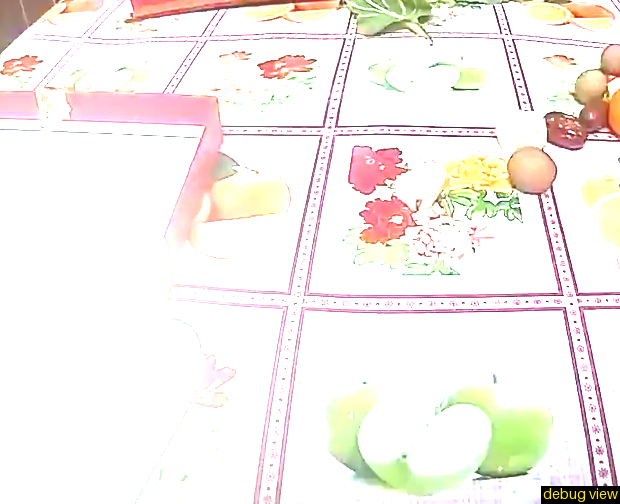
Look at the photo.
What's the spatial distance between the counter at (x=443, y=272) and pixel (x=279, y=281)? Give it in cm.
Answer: 7.5 centimeters.
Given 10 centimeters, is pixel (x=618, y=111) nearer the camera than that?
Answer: Nope.
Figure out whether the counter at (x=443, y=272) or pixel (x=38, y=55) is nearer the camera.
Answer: The counter at (x=443, y=272).
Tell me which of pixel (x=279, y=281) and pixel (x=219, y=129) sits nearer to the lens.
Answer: Pixel (x=279, y=281).
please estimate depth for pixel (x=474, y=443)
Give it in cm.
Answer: 19.4 centimeters.
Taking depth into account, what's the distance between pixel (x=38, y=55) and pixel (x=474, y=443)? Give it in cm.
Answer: 44.8 centimeters.
